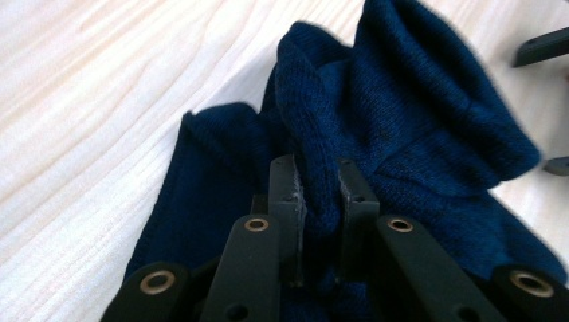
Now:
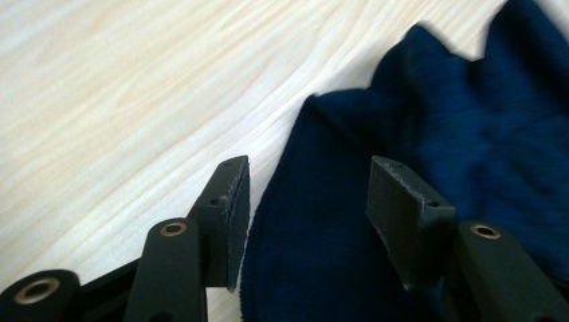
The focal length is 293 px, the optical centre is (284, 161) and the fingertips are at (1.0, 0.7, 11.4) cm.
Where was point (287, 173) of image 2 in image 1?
[166, 213]
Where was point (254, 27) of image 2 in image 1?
[124, 26]
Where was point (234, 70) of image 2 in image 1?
[99, 83]
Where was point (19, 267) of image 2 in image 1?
out of view
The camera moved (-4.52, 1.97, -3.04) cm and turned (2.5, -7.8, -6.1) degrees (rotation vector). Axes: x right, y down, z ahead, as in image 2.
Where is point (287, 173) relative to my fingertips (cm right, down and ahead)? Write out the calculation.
Same point in image 1: (166, 213)
Lens distortion: small
Without the rotation = (166, 213) rotated by (-2.5, 7.8, 6.1) degrees = (204, 213)
Parallax in x = 204 - 287 = -83 px
Pixels from centre = 204 - 284 = -80 px
Depth = (focal length · move right - pixels from centre · move ahead) / parallax = (293 · (-4.52) - (-80) · (-3.04)) / (-83) = (-1324.36 - 243.2) / (-83) = -1567.56 / (-83) = 18.9 cm
Right of the camera = (x - centre x) · depth / focal length = (287 - 284) · 18.9 / 293 = 0.2 cm
Down from the camera = (y - centre y) · depth / focal length = (173 - 161) · 18.9 / 293 = 0.8 cm
Offset = (right, down, depth) - fingertips = (0.2, 0.8, 18.9) - (1.0, 0.7, 11.4) = (-0.8, 0.1, 7.5) cm
If I closed now, would that point be between the fingertips? no
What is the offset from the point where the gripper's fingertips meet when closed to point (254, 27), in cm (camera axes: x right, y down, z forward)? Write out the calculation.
Same point in image 1: (124, 26)
Lens distortion: small
Without the rotation = (124, 26) rotated by (-2.5, 7.8, 6.1) degrees = (188, 36)
Parallax in x = 188 - 254 = -66 px
Pixels from centre = 188 - 284 = -96 px
Depth = (focal length · move right - pixels from centre · move ahead) / parallax = (293 · (-4.52) - (-96) · (-3.04)) / (-66) = (-1324.36 - 291.84) / (-66) = -1616.2 / (-66) = 24.5 cm
Right of the camera = (x - centre x) · depth / focal length = (254 - 284) · 24.5 / 293 = -2.5 cm
Down from the camera = (y - centre y) · depth / focal length = (27 - 161) · 24.5 / 293 = -11.2 cm
Offset = (right, down, depth) - fingertips = (-2.5, -11.2, 24.5) - (1.0, 0.7, 11.4) = (-3.5, -11.9, 13.1) cm
If I closed now, would that point be between the fingertips? no
